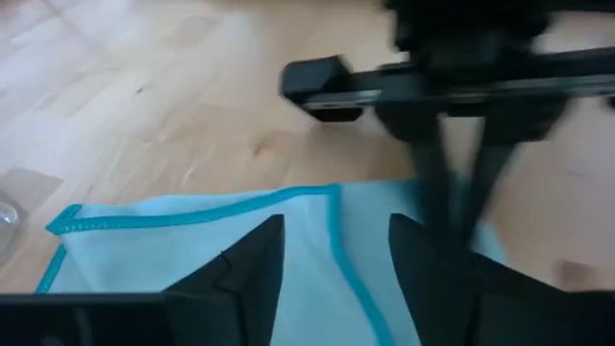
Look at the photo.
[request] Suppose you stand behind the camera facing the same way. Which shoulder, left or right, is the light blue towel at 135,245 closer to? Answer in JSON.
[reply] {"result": "left"}
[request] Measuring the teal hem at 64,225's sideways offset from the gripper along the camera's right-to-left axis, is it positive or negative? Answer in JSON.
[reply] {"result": "positive"}
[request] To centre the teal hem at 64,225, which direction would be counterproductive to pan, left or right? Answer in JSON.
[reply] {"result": "right"}
